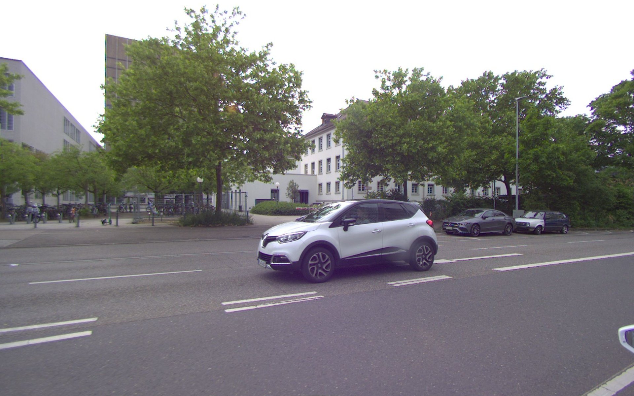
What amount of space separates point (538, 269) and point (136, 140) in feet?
54.0

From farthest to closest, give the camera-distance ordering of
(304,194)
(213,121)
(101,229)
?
(304,194)
(213,121)
(101,229)

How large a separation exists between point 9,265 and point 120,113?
11.4 meters

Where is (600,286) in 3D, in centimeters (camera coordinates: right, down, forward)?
(498, 147, 577)

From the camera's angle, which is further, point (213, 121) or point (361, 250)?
point (213, 121)

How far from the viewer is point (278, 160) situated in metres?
18.9

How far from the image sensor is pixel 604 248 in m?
10.6

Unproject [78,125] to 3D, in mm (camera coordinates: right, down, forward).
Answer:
(-55833, -16553, 75269)

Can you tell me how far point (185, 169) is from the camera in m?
23.8

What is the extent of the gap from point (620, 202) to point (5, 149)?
48825mm

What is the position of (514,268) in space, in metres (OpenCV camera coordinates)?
(4.35, 1.45, 7.23)

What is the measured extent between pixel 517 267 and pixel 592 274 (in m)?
1.33

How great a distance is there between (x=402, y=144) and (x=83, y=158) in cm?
2721

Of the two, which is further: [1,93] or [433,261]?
[1,93]

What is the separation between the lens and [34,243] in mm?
11057

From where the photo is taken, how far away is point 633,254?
9314 millimetres

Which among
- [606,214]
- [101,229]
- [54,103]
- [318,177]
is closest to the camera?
[101,229]

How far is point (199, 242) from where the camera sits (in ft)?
39.2

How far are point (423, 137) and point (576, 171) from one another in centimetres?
1184

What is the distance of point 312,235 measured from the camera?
6095mm

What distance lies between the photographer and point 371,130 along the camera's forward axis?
25.2 metres

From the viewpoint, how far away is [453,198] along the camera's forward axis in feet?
91.2
